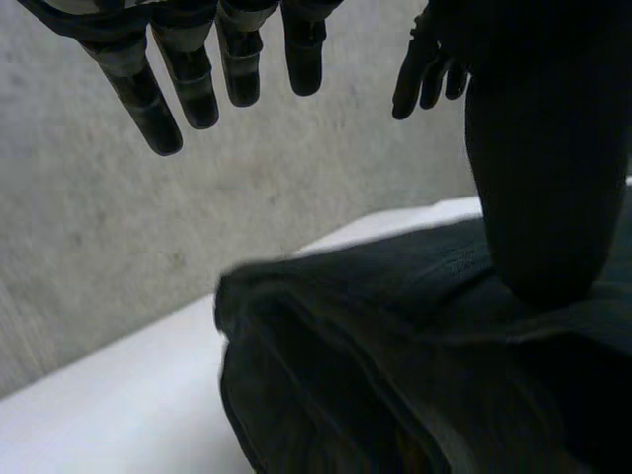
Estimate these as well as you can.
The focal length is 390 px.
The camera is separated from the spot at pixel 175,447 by 251 mm.
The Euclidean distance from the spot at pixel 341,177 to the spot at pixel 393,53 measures 374 mm.
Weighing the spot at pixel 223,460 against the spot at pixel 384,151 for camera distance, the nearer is the spot at pixel 223,460.
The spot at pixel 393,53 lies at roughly 945 mm from the camera.
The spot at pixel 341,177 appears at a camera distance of 819 mm.
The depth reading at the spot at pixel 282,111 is 728 mm.
